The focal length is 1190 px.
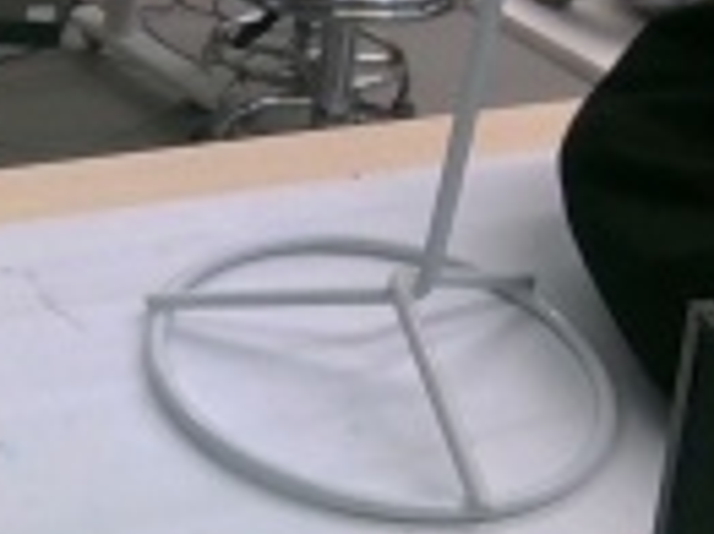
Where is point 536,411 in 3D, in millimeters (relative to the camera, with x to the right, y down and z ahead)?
(50, 42, 360)

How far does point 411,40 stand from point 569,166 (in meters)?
2.06

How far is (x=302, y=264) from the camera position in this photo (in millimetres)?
412

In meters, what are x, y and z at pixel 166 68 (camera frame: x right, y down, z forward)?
(-0.341, -0.353, 2.091)

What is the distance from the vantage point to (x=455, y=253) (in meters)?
0.43

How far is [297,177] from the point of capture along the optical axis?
18.78 inches

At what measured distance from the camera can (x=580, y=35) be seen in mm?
2577

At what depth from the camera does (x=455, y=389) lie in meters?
0.36

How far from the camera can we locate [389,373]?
1.200 feet

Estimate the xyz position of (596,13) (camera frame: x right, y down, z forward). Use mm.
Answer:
(497, -544, 2724)

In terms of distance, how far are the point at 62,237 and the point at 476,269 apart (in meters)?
0.14

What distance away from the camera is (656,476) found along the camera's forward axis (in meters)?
0.34

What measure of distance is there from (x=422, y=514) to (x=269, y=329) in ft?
0.30

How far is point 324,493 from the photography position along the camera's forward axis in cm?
30.9

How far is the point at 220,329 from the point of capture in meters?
0.37
